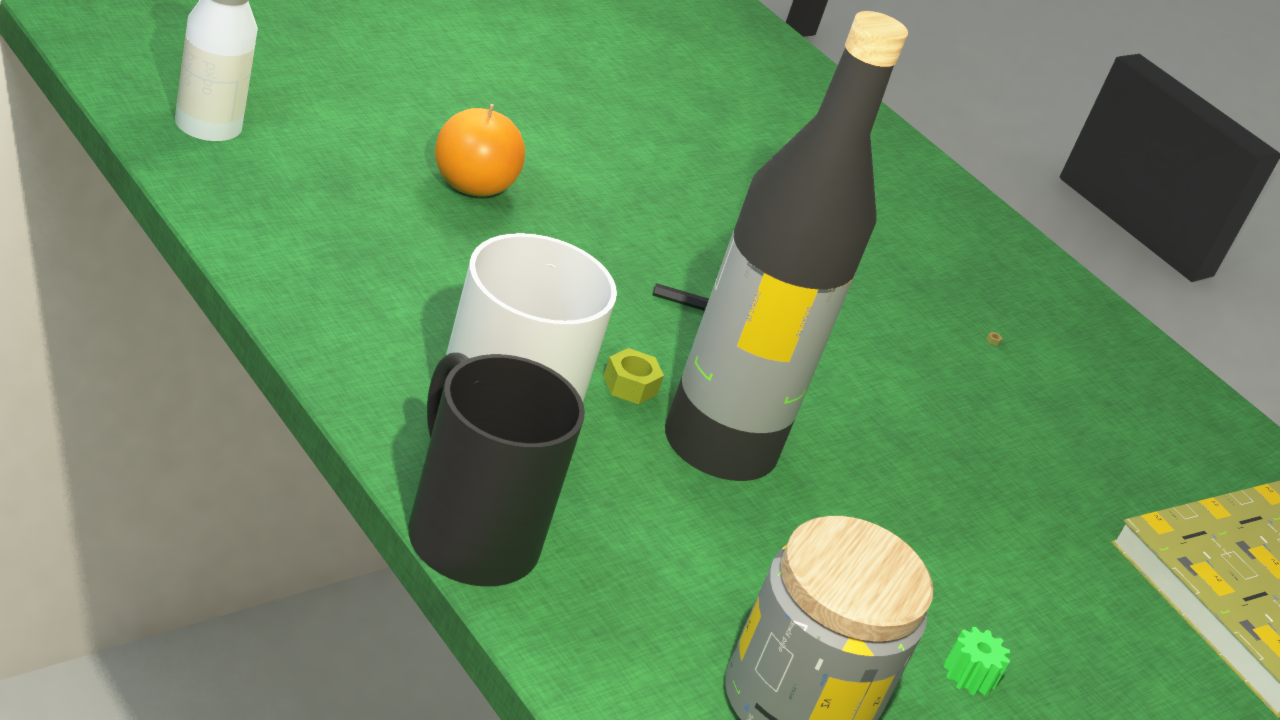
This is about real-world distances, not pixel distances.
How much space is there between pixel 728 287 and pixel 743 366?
0.160 feet

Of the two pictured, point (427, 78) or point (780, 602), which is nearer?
point (780, 602)

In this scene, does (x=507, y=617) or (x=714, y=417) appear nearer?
(x=507, y=617)

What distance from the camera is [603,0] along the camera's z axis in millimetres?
1604

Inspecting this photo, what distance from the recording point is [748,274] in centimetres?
103.4

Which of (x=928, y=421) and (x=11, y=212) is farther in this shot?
(x=11, y=212)

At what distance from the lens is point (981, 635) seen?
1.02m

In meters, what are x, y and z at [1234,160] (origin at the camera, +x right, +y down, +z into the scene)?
(1.011, -0.339, 3.037)

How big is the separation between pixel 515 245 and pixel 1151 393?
0.53 m

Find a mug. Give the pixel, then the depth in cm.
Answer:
(487, 477), 93.4 cm

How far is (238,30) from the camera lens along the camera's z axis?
1213 millimetres

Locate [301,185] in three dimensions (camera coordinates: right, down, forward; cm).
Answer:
(-23.5, -12.1, 124.3)

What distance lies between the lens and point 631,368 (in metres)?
1.17

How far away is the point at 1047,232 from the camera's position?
124.33 inches

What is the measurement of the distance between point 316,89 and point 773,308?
483mm

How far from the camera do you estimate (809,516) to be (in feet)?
3.62

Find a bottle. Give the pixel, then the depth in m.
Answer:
(786,273), 1.020 m

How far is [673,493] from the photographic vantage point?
42.79 inches

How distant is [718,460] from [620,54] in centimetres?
53.9
